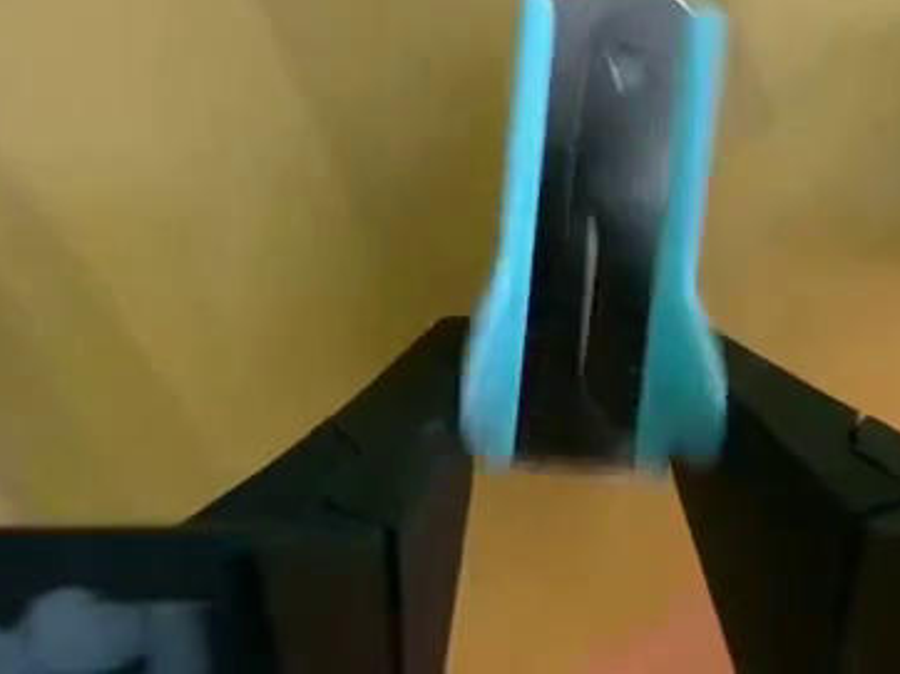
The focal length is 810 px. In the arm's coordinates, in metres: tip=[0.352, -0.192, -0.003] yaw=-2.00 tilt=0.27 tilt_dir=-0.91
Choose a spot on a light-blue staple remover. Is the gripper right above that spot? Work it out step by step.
Light-blue staple remover: at (590, 227)
Where the gripper would land: (584, 364)
Offset right in the picture ≈ -0.004 m
Offset up in the picture ≈ 0.020 m
Picture right, in the arm's axes = (cos(yaw), sin(yaw)) = (cos(-2.00), sin(-2.00)) = (-0.416, -0.909)
Picture up, in the arm's axes = (-sin(yaw), cos(yaw)) = (0.909, -0.416)
Move = offset right × picture right + offset up × picture up = -0.004 × (-0.416, -0.909) + 0.020 × (0.909, -0.416) = (0.020, -0.005) m
Goal = tip + move = (0.352, -0.192) + (0.020, -0.005) = (0.372, -0.197) m
Length of the move = √(0.020² + (-0.005)²) = 0.021 m
Lined up (within 0.02 m)? 0.021 ≥ 0.02, so no
